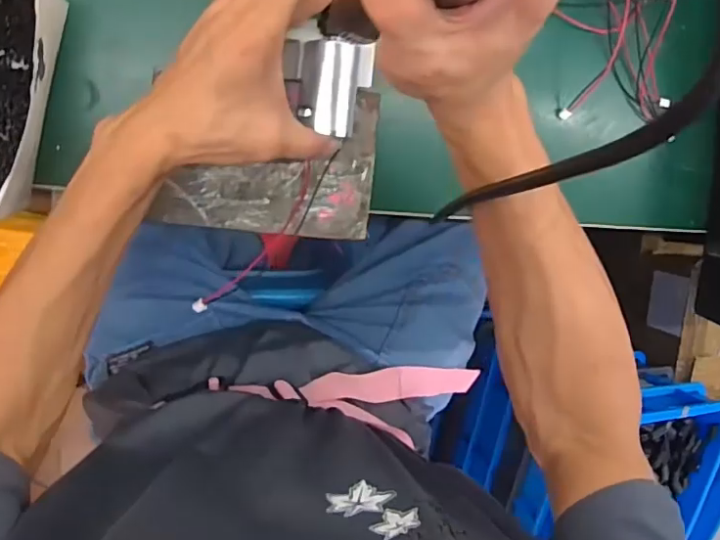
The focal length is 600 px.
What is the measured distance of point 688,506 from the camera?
779 mm

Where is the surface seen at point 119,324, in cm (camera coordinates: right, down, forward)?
(-21.2, 5.3, 50.5)

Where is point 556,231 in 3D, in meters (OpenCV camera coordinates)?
(0.093, -0.016, 0.272)

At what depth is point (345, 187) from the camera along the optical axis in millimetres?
387

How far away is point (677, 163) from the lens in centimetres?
49.4

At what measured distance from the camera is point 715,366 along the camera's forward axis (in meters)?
0.920

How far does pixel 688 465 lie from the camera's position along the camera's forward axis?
2.580 feet

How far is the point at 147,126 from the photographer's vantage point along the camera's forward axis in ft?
0.948

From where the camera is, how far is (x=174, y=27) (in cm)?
35.2

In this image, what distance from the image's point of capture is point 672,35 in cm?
44.6

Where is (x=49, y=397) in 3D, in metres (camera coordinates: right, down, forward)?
(-0.175, 0.080, 0.309)

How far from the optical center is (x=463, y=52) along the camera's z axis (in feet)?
0.648
